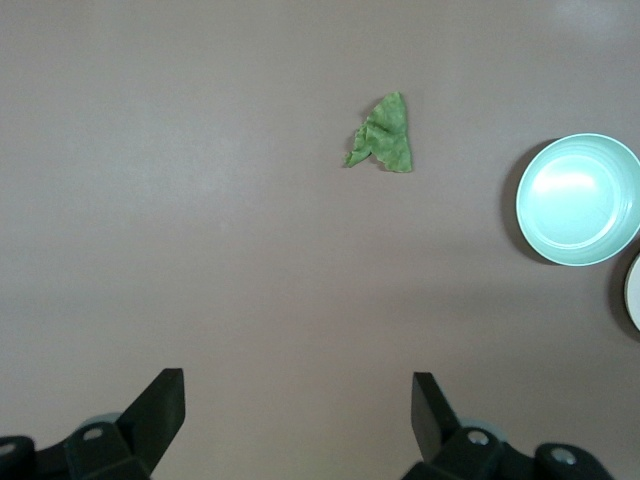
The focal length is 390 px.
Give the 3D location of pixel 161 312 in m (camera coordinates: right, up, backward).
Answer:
(-0.261, -0.110, -0.623)

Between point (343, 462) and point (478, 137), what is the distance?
575 millimetres

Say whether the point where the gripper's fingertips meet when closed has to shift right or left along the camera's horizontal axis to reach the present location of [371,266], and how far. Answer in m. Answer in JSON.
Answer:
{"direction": "right", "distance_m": 0.087}

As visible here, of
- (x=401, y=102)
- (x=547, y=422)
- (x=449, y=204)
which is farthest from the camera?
(x=547, y=422)

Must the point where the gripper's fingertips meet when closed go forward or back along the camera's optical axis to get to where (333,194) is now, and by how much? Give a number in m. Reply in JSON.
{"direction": "forward", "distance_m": 0.438}

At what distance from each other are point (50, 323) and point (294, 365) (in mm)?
403

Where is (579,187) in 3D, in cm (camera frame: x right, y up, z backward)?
(39.6, 8.8, -59.4)

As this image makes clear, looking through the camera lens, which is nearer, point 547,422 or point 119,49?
point 119,49

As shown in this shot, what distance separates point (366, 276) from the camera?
617mm

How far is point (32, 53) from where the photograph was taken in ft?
1.892

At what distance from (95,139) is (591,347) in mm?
859

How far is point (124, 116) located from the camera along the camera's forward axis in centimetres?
58.8

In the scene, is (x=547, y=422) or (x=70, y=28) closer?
(x=70, y=28)

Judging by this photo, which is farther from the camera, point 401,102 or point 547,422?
point 547,422

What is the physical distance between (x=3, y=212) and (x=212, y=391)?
435 millimetres

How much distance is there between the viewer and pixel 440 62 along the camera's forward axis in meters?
0.579

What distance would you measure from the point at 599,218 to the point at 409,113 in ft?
1.115

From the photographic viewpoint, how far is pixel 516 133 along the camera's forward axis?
59.1 cm

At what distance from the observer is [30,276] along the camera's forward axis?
24.25 inches

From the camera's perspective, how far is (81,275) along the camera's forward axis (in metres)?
0.616

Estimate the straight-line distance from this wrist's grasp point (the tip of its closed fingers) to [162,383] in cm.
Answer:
5.5

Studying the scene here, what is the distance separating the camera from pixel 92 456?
0.100m

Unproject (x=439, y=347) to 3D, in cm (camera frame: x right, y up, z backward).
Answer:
(19.0, -16.8, -63.1)

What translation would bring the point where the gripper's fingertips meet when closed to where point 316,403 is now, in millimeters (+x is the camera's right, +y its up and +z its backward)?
(-1, -202, -477)

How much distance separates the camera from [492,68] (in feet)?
1.903

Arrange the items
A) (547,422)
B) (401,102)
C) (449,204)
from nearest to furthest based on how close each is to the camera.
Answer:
(401,102) → (449,204) → (547,422)

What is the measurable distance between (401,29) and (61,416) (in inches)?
32.56
